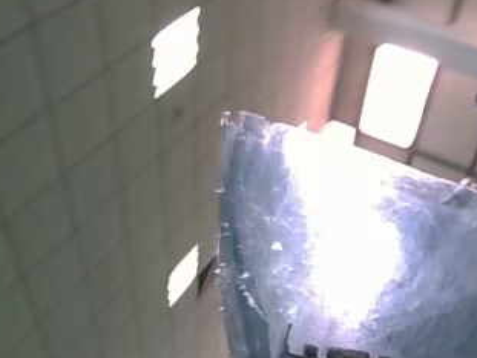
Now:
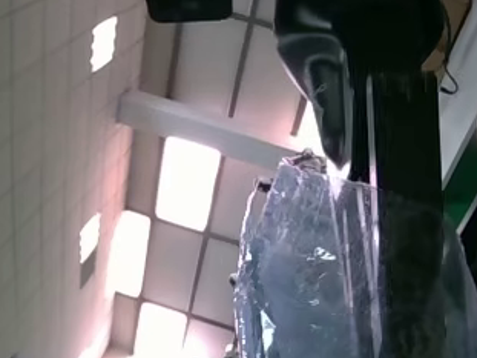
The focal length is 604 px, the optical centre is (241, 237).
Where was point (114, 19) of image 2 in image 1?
out of view
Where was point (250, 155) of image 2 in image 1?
[470, 67]
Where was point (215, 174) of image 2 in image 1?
[429, 86]
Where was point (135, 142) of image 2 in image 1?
[346, 50]
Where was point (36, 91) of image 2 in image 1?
out of view
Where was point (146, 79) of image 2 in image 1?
out of view
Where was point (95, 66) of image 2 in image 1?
out of view
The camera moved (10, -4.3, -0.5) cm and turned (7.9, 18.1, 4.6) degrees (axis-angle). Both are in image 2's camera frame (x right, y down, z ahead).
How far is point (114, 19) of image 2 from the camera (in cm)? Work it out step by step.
Same point in image 1: out of view, so can't triangulate
Depth ≈ 695.5 cm
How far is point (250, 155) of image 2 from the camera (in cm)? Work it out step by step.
Same point in image 1: (470, 67)
Lens distortion: small
With the camera's turn undone = (470, 67) rotated by (-7.9, -18.1, -4.6) degrees = (256, 153)
Shift in x = 256 - 250 = 6 px, too small to triangulate
Depth ≈ 785.8 cm
